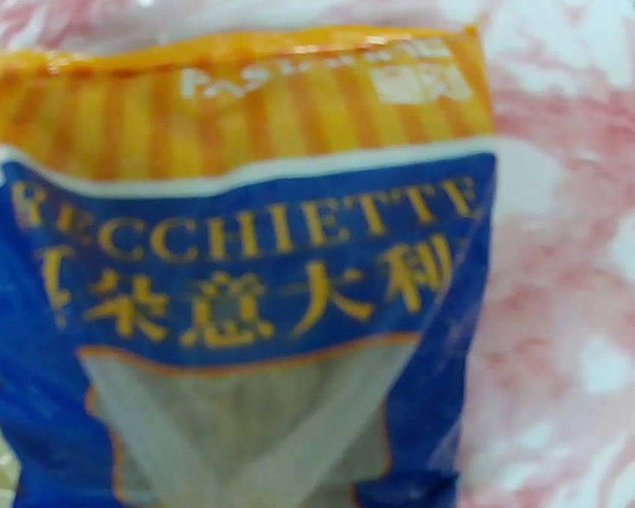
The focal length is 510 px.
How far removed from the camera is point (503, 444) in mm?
195

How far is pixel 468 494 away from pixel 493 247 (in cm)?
10.6

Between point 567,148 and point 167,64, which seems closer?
point 167,64

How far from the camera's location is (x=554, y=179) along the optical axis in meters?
0.21

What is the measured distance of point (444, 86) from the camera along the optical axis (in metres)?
0.20

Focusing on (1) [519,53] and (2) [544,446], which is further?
(1) [519,53]

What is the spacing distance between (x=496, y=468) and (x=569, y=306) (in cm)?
7.8

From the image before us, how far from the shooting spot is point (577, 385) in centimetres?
20.2

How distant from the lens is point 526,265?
20.6cm

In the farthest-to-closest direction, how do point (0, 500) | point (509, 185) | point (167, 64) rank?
1. point (509, 185)
2. point (167, 64)
3. point (0, 500)

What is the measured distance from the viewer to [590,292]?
0.21 m

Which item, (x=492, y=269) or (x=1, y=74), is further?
(x=492, y=269)

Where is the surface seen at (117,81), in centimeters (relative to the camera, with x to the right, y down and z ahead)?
(-7.8, -7.1, 18.3)

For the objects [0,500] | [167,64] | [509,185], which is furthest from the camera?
[509,185]

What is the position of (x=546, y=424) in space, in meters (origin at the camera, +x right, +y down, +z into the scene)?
(0.107, 0.074, 0.198)

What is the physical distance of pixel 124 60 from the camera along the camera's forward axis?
0.19 meters

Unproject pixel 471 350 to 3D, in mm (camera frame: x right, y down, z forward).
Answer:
(65, 39, 199)

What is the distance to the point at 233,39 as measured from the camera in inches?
7.74

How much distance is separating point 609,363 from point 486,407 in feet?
0.24

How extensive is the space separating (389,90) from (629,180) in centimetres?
14.1

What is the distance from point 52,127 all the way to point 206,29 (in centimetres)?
8.4

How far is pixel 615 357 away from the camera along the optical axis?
0.21 meters

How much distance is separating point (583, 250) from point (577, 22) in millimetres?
131
